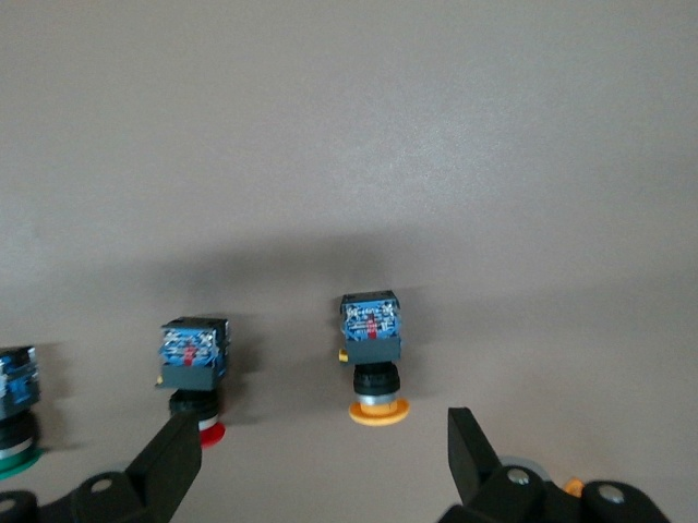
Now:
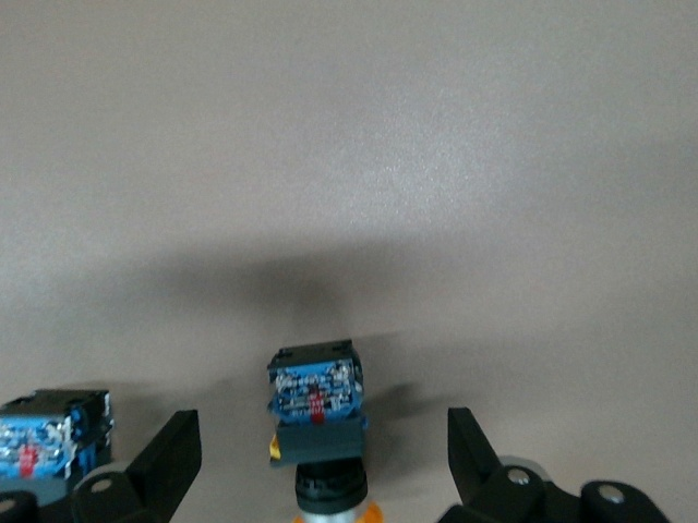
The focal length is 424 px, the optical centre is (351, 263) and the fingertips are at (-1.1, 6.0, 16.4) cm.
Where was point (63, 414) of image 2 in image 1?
[209, 329]
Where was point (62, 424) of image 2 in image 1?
[210, 334]
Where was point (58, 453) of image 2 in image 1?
[207, 352]
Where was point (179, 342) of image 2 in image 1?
[275, 289]
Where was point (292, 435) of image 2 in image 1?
[355, 346]
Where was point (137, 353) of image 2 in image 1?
[246, 296]
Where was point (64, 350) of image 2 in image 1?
[200, 291]
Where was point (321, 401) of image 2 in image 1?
[375, 324]
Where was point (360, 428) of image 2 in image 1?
[398, 343]
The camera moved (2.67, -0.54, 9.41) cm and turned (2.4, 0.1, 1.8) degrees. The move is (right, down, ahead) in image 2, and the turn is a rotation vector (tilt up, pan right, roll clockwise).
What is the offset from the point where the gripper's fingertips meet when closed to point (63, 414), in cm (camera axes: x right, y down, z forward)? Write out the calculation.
Same point in image 1: (209, 329)
Lens distortion: small
With the camera's turn undone = (209, 329) rotated by (-2.4, -0.1, -1.8) degrees = (210, 352)
Shift in x = 210 - 63 = 147 px
Pixels from centre = 210 - 351 = -141 px
Depth = (focal length * move right - pixels from centre * move ahead) / shift = (424 * 2.67 - (-141) * 9.41) / 147 = (1132.08 - (-1326.81)) / 147 = 2458.89 / 147 = 16.7 cm
Right of the camera ≈ -11.5 cm
Down from the camera ≈ 6.1 cm
Offset = (right, down, depth) - fingertips = (-11.5, 6.1, 16.7) - (-1.1, 6.0, 16.4) = (-10.4, 0.1, 0.3) cm
Is that point where the fingertips would close? no
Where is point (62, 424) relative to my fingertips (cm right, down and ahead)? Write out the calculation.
Same point in image 1: (210, 334)
Lens distortion: small
With the camera's turn undone = (210, 334) rotated by (-2.4, -0.1, -1.8) degrees = (211, 357)
Shift in x = 211 - 62 = 149 px
Pixels from centre = 211 - 351 = -140 px
Depth = (focal length * move right - pixels from centre * move ahead) / shift = (424 * 2.67 - (-140) * 9.41) / 149 = (1132.08 - (-1317.4)) / 149 = 2449.48 / 149 = 16.4 cm
Right of the camera = (x - centre x) * depth / focal length = (62 - 351) * 16.4 / 424 = -11.2 cm
Down from the camera = (y - centre y) * depth / focal length = (424 - 263) * 16.4 / 424 = 6.2 cm
Offset = (right, down, depth) - fingertips = (-11.2, 6.2, 16.4) - (-1.1, 6.0, 16.4) = (-10.1, 0.2, 0.0) cm
Is that point where the fingertips would close? no
